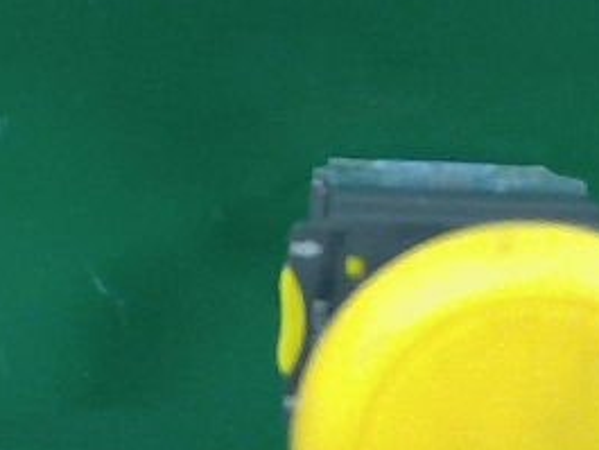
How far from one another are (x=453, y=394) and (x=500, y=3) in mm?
65

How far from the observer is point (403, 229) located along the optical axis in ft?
0.480

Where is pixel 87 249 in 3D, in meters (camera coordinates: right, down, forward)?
(-0.031, 0.004, 0.155)

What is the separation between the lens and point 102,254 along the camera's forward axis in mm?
156

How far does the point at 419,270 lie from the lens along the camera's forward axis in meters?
0.111

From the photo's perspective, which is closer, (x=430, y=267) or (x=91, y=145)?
(x=430, y=267)

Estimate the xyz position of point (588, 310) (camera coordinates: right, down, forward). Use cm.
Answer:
(2.9, 0.8, 10.7)

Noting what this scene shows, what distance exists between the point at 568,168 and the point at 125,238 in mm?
65

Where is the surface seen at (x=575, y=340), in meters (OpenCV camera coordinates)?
(0.027, 0.011, 0.107)

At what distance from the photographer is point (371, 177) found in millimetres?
152

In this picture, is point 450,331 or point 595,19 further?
point 595,19

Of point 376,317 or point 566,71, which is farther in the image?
point 566,71

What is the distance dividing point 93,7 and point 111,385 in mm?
56

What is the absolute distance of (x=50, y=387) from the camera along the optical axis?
0.160 metres

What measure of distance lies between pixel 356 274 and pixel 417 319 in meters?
0.040

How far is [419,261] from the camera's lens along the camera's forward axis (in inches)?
4.40

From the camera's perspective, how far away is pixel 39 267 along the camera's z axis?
0.156 m

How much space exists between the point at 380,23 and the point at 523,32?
0.020 meters

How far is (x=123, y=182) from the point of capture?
0.153m

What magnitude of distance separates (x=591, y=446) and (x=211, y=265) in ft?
0.215

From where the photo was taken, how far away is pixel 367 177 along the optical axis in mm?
152
